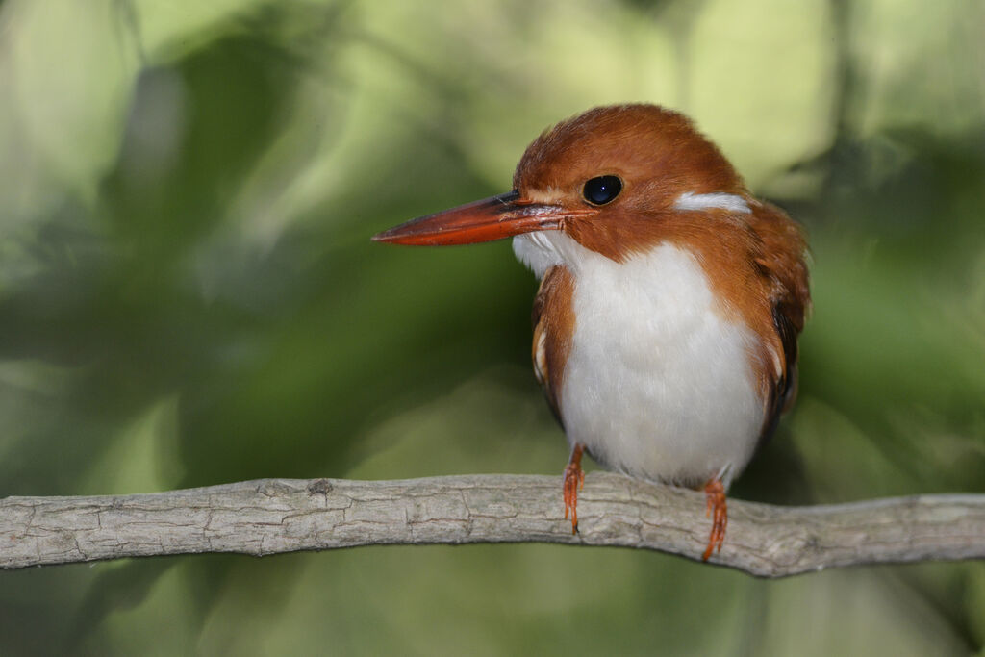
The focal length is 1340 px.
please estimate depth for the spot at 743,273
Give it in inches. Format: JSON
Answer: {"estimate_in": 8.9}
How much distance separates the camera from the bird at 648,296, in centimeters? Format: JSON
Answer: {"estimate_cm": 22.2}
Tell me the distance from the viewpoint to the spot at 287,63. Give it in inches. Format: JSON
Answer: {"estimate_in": 11.1}
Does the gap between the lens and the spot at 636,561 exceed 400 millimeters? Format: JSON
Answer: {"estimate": false}
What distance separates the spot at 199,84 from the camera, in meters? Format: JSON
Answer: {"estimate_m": 0.266}
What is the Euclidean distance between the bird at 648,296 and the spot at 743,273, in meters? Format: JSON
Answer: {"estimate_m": 0.018}
